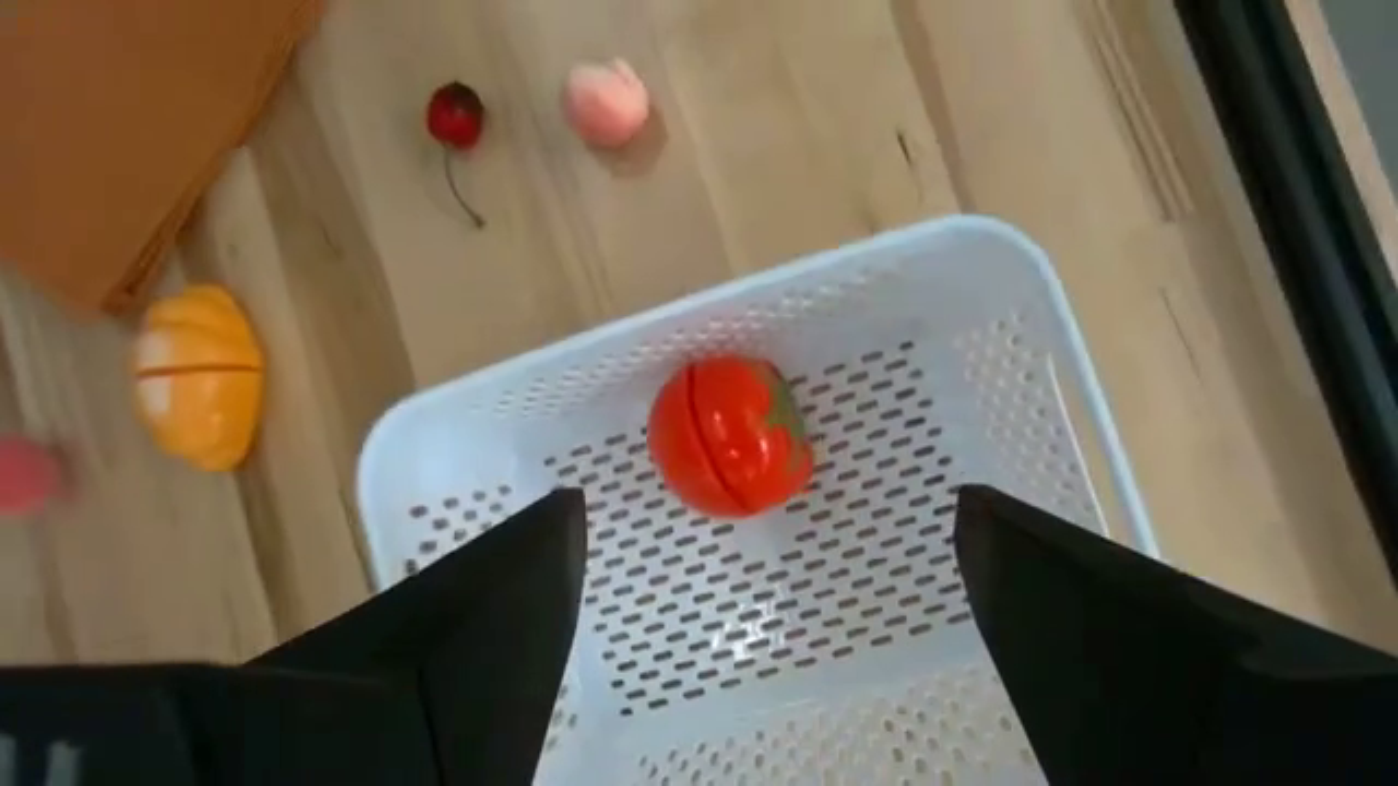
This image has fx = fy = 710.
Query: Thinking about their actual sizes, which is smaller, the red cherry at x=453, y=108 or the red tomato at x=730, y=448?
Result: red cherry
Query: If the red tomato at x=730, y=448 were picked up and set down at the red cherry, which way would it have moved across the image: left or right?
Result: left
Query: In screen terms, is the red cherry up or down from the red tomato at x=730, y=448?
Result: up
